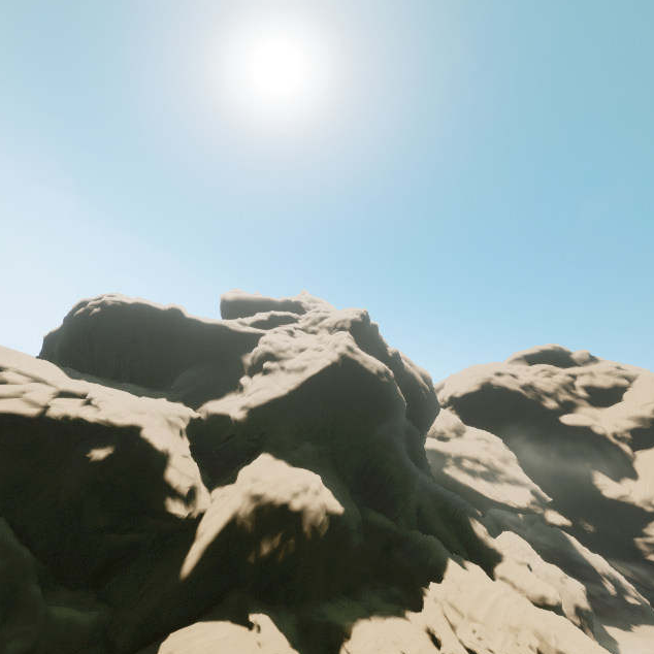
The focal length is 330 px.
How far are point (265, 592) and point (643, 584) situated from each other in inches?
4236

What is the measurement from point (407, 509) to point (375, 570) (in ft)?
31.1

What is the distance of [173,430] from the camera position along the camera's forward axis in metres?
29.0

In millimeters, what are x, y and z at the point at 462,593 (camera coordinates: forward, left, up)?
(23206, -9590, -18956)

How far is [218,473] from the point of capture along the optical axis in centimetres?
3179

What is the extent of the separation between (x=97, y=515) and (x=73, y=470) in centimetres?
464

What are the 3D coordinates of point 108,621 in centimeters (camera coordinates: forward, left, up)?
(2055, 1361, -1847)

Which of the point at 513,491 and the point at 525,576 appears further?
the point at 513,491

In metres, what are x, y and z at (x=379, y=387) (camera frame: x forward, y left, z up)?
(42.94, -6.79, -8.07)

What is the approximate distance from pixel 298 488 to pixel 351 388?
54.6 feet

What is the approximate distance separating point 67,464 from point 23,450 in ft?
12.3

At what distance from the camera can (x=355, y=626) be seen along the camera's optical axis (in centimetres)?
2118

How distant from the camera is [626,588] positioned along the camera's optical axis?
6481 cm

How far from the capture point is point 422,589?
80.9 feet

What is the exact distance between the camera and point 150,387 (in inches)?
1739

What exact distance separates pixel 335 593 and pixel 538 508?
219ft

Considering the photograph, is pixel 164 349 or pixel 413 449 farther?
pixel 413 449

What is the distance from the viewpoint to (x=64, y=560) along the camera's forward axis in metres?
22.2

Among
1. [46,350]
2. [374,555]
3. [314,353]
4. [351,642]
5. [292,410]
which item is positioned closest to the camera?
[351,642]

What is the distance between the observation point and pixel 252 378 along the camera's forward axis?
1617 inches

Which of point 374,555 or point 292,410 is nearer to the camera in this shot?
point 374,555

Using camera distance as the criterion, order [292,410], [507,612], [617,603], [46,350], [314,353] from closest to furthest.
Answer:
1. [507,612]
2. [292,410]
3. [314,353]
4. [46,350]
5. [617,603]

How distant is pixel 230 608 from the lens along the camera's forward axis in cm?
2047
